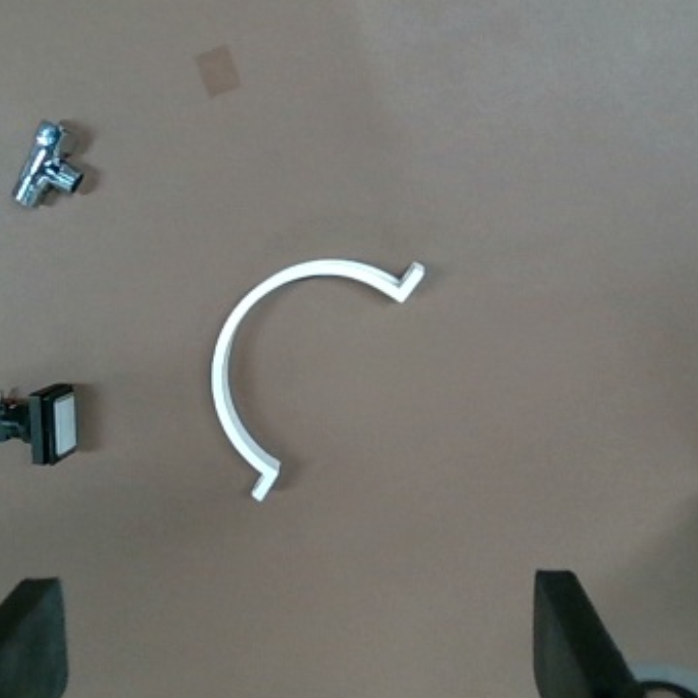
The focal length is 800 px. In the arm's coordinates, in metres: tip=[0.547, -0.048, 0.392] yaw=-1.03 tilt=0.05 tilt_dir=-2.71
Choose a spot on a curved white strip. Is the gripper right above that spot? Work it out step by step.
Curved white strip: at (391, 286)
Spot straight below the gripper: (342, 299)
Offset right in the picture ~ 0.034 m
Offset up in the picture ~ 0.011 m
Picture right, in the arm's axes = (cos(yaw), sin(yaw)) = (cos(-1.03), sin(-1.03)) = (0.515, -0.857)
Picture up, in the arm's axes = (-sin(yaw), cos(yaw)) = (0.857, 0.515)
Move = offset right * picture right + offset up * picture up = 0.034 * (0.515, -0.857) + 0.011 * (0.857, 0.515) = (0.027, -0.023) m
Target = tip + move = (0.547, -0.048) + (0.027, -0.023) = (0.574, -0.071) m
Length of the move = sqrt(0.027**2 + (-0.023)**2) = 0.035 m
Lined up (within 0.02 m)? 0.035 >= 0.02, so no
